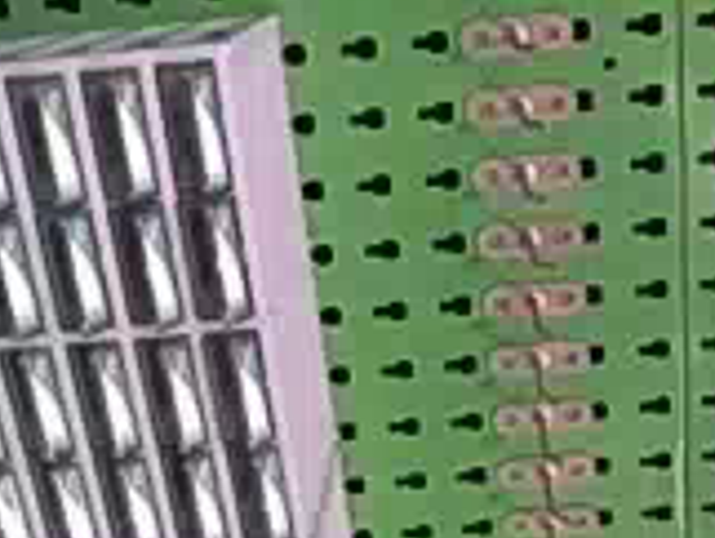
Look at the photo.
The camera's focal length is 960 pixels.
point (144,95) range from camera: 0.53 m
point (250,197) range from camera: 0.55 m
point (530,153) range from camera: 0.68 m
